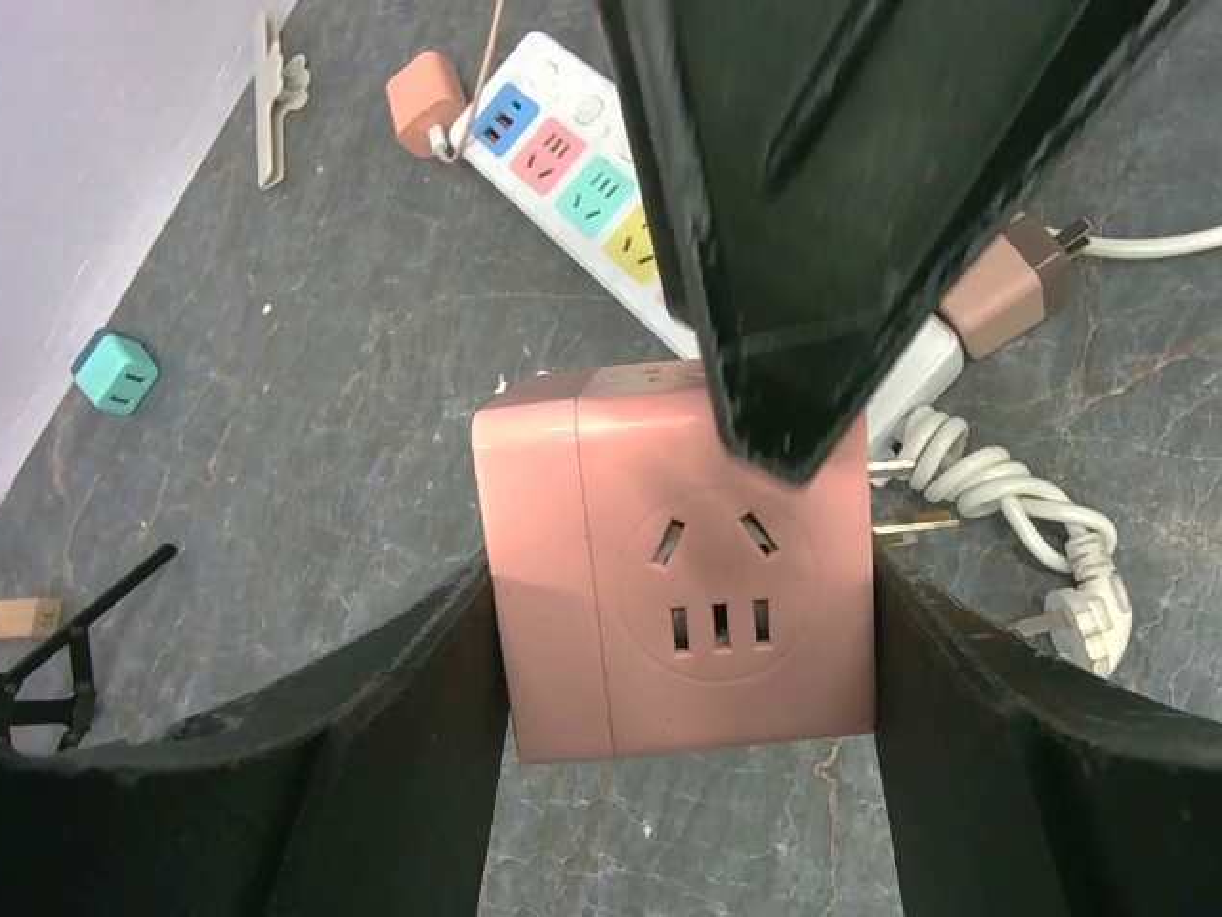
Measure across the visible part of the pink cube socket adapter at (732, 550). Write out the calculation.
Real size: about 5.7 cm
Edge pixels: (490, 574), (869, 538)
Size in pixels = sqrt((869 - 490)^2 + (574 - 538)^2) = 381 px
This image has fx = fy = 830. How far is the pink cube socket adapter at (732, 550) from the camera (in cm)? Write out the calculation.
Distance from the camera = focal length * real size / size in pixels = 830 * 5.7 / 381 = 12.4 cm
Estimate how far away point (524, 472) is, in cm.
12.0
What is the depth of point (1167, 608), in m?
0.290
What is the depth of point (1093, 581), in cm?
28.6
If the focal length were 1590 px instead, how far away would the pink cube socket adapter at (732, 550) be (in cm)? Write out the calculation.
Distance from the camera = focal length * real size / size in pixels = 1590 * 5.7 / 381 = 23.8 cm
